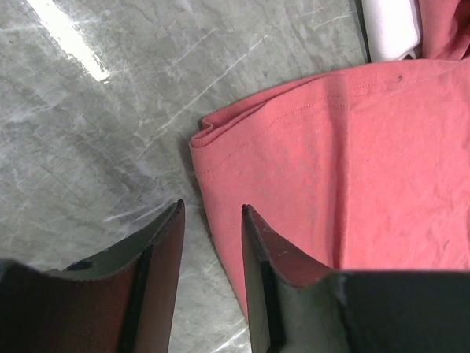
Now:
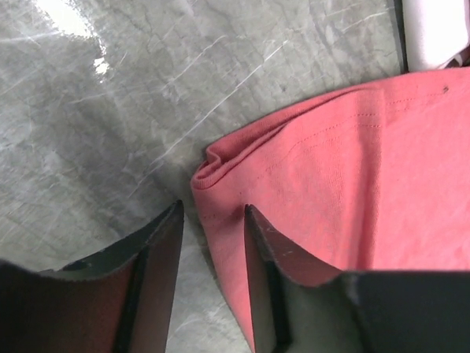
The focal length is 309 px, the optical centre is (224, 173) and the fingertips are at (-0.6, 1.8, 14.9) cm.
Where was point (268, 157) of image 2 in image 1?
[253, 128]
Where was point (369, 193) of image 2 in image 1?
[340, 165]
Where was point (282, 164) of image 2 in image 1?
[264, 135]
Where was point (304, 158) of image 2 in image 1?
[283, 132]
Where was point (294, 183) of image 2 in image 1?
[275, 154]
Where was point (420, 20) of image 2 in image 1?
[377, 20]
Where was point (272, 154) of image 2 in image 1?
[256, 125]
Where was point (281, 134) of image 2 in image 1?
[263, 109]
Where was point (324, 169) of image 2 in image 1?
[301, 143]
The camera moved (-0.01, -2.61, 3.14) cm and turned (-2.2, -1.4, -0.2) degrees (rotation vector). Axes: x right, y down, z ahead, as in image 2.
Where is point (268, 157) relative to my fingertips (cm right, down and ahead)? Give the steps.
Same point in image 1: (253, 128)
Lens distortion: small
Corrected for the turn = (253, 128) rotated by (2.2, 1.4, 0.2) degrees = (261, 116)
Parallax in y = 116 − 157 = -41 px
Pixels from centre = 116 − 173 = -57 px
Depth = (focal length × move down − pixels from centre × move ahead) / parallax = (309 × (-2.61) − (-57) × 3.14) / (-41) = (-806.49 − (-178.98)) / (-41) = -627.51 / (-41) = 15.3 cm
Right of the camera = (x − centre x) × depth / focal length = (268 − 224) × 15.3 / 309 = 2.2 cm
Down from the camera = (y − centre y) × depth / focal length = (157 − 173) × 15.3 / 309 = -0.8 cm
Offset = (right, down, depth) − fingertips = (2.2, -0.8, 15.3) − (-0.6, 1.8, 14.9) = (2.8, -2.6, 0.4) cm
Between the fingers? no
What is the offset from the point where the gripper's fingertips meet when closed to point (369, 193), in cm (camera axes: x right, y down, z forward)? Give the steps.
Same point in image 1: (340, 165)
Lens distortion: small
Corrected for the turn = (340, 165) rotated by (2.2, 1.4, 0.2) degrees = (349, 153)
Parallax in y = 153 − 193 = -40 px
Pixels from centre = 153 − 173 = -20 px
Depth = (focal length × move down − pixels from centre × move ahead) / parallax = (309 × (-2.61) − (-20) × 3.14) / (-40) = (-806.49 − (-62.8)) / (-40) = -743.69 / (-40) = 18.6 cm
Right of the camera = (x − centre x) × depth / focal length = (369 − 224) × 18.6 / 309 = 8.7 cm
Down from the camera = (y − centre y) × depth / focal length = (193 − 173) × 18.6 / 309 = 1.2 cm
Offset = (right, down, depth) − fingertips = (8.7, 1.2, 18.6) − (-0.6, 1.8, 14.9) = (9.3, -0.6, 3.7) cm
Between the fingers? no
